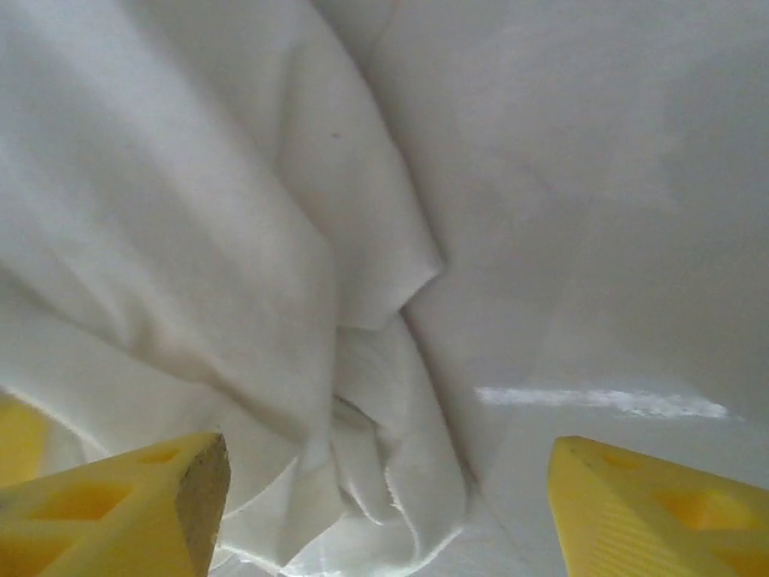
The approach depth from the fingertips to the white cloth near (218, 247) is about 0.052 meters.
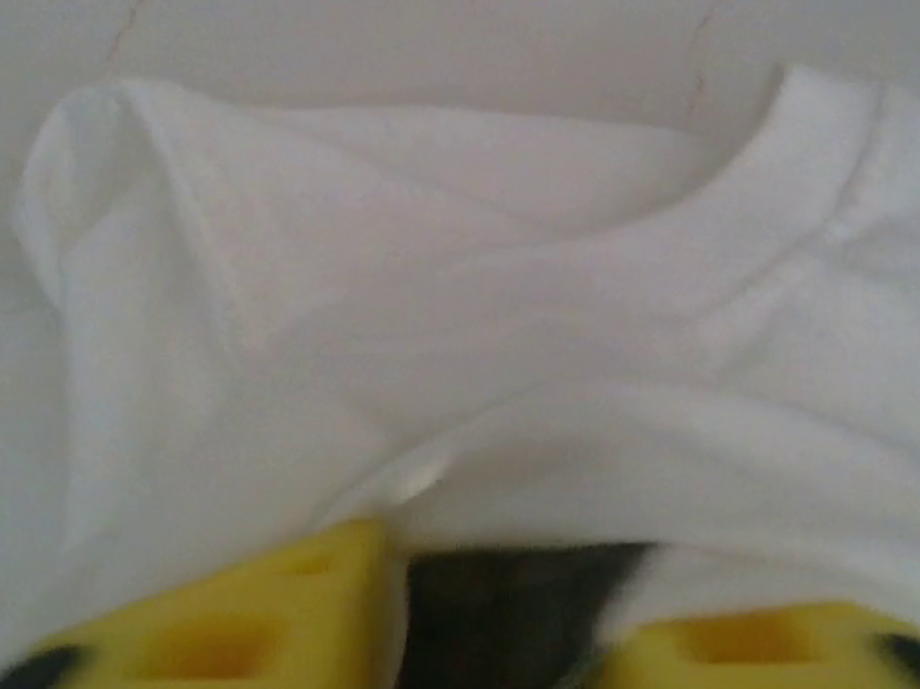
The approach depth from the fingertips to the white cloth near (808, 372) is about 0.090 meters.
